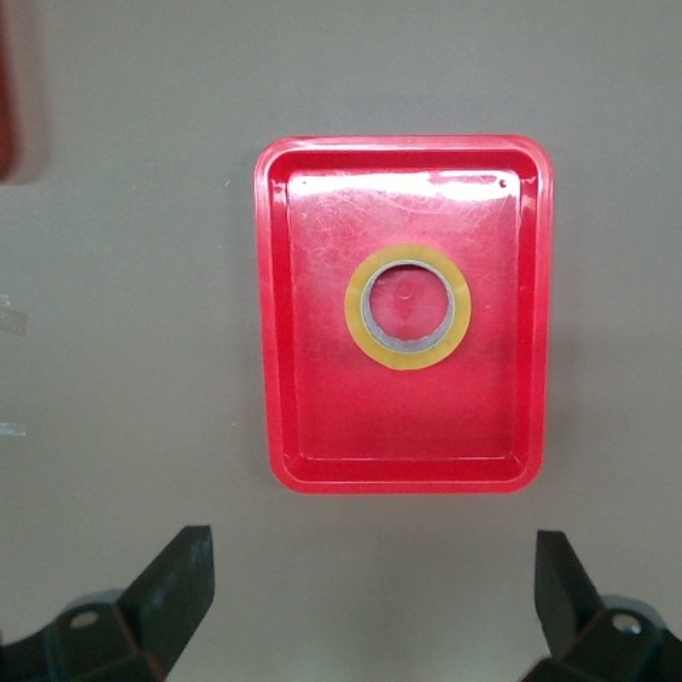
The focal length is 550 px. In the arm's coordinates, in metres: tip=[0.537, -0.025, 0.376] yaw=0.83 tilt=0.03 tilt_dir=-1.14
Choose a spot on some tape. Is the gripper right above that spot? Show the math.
Tape: pixel (398, 354)
Where the gripper would land: (404, 356)
Gap right in the picture ≈ -0.006 m
Gap up in the picture ≈ 0.002 m
Picture right, in the arm's axes = (cos(yaw), sin(yaw)) = (cos(0.83), sin(0.83)) = (0.675, 0.738)
Picture up, in the arm's axes = (-sin(yaw), cos(yaw)) = (-0.738, 0.675)
Move = gap right × picture right + gap up × picture up = -0.006 × (0.675, 0.738) + 0.002 × (-0.738, 0.675) = (-0.006, -0.003) m
New position = tip + move = (0.537, -0.025) + (-0.006, -0.003) = (0.531, -0.028) m
Distance to move = √((-0.006)² + (-0.003)²) = 0.007 m
Lined up (within 0.02 m)? 0.007 < 0.02, so yes
